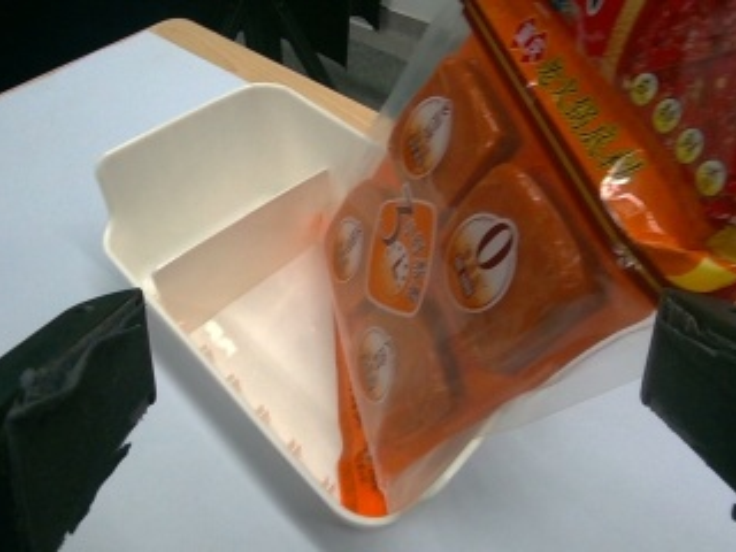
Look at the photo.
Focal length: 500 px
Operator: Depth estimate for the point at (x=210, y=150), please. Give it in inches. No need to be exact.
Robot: The camera is 12 in from the point at (x=210, y=150).
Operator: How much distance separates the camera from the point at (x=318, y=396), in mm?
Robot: 282 mm or so.
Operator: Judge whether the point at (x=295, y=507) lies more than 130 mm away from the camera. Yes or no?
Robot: yes
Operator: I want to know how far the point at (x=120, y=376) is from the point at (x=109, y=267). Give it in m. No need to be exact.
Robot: 0.29 m or so.
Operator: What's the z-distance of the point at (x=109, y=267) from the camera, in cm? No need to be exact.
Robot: Maybe 33 cm.
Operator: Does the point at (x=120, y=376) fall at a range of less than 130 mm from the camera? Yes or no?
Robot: yes
